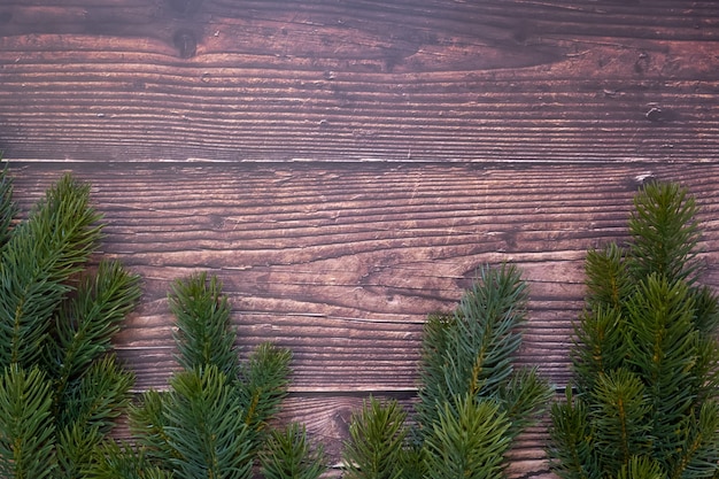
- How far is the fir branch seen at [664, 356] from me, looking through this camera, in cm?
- The fir branch seen at [664, 356] has a depth from the camera of 58.3 cm.
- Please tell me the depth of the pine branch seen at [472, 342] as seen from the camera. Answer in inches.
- Along the camera's viewing axis, the pine branch seen at [472, 342] is 24.0 in out.
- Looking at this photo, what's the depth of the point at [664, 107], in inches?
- Measured from the camera, the point at [664, 107] is 25.8 in away.
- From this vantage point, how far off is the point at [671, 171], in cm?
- The distance from the camera to the point at [671, 171] is 65.4 cm.
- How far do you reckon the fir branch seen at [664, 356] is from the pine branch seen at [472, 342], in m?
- Going straight from the fir branch seen at [664, 356] to the pine branch seen at [472, 342] covers 0.109 m.
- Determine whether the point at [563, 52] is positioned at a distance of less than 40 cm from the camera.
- nope
